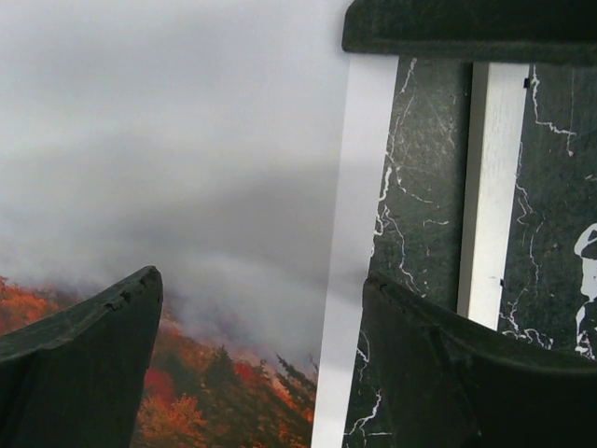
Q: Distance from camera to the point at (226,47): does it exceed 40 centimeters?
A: No.
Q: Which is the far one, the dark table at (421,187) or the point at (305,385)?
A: The point at (305,385).
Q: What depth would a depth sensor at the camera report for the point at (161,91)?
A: Roughly 18 centimeters.
